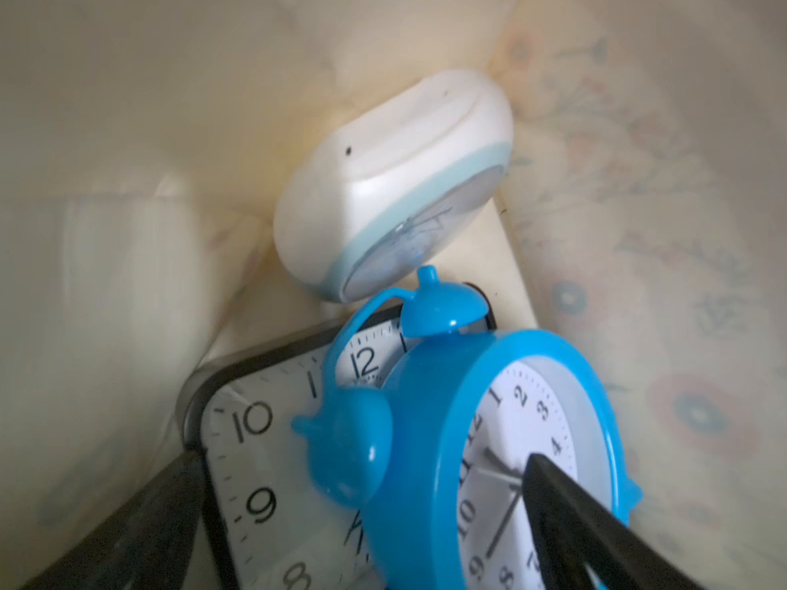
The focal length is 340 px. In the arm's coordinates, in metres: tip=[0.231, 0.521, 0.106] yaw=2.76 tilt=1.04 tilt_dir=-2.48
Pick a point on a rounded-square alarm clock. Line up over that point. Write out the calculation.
Rounded-square alarm clock: pixel (403, 175)
Going straight down, the gripper lands at: (349, 472)
Offset right in the image ≈ -0.018 m, after correcting for the viewing angle (in raw pixels, the point is right of the landing spot)
Offset up in the image ≈ 0.067 m
Image right, in the arm's axes = (cos(yaw), sin(yaw)) = (cos(2.76), sin(2.76)) = (-0.928, 0.372)
Image up, in the arm's axes = (-sin(yaw), cos(yaw)) = (-0.372, -0.928)
Move = offset right · image right + offset up · image up = -0.018 · (-0.928, 0.372) + 0.067 · (-0.372, -0.928) = (-0.008, -0.069) m
New position = tip + move = (0.231, 0.521) + (-0.008, -0.069) = (0.223, 0.452) m
Length of the move = √((-0.008)² + (-0.069)²) = 0.069 m
Lined up before moving (within 0.02 m)? 0.069 ≥ 0.02, so no
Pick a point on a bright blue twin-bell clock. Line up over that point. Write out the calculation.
Bright blue twin-bell clock: pixel (529, 380)
Going straight down, the gripper lands at: (349, 472)
Offset right in the image ≈ 0.073 m
Offset up in the image ≈ 0.029 m
Image right, in the arm's axes = (cos(yaw), sin(yaw)) = (cos(2.76), sin(2.76)) = (-0.928, 0.372)
Image up, in the arm's axes = (-sin(yaw), cos(yaw)) = (-0.372, -0.928)
Move = offset right · image right + offset up · image up = 0.073 · (-0.928, 0.372) + 0.029 · (-0.372, -0.928) = (-0.079, 0.000) m
New position = tip + move = (0.231, 0.521) + (-0.079, 0.000) = (0.152, 0.521) m
Length of the move = √((-0.079)² + 0.000²) = 0.079 m
Lined up before moving (within 0.02 m)? 0.079 ≥ 0.02, so no
